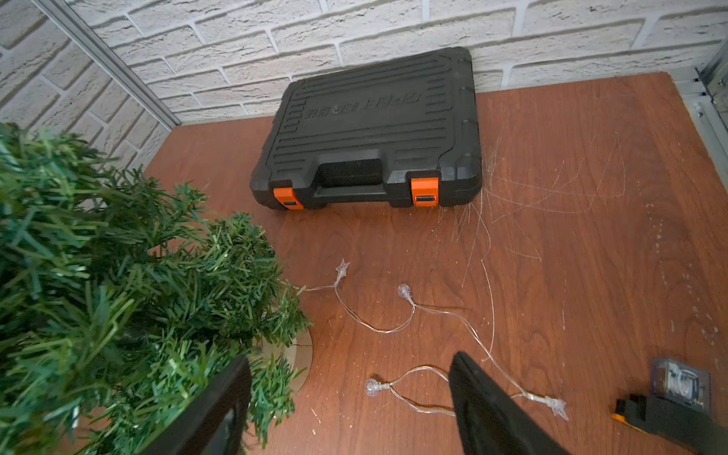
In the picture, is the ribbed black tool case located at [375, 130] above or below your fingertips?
Above.
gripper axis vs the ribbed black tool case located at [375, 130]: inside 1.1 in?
no
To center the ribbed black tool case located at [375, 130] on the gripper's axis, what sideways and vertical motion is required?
3.3 cm right; 3.3 cm up.
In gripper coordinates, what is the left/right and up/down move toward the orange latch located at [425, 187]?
9.6 cm right; 2.3 cm down.
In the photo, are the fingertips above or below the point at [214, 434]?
Above.
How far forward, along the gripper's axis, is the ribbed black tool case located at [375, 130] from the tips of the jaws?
34.1 cm forward.
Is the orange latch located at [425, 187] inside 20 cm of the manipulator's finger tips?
no
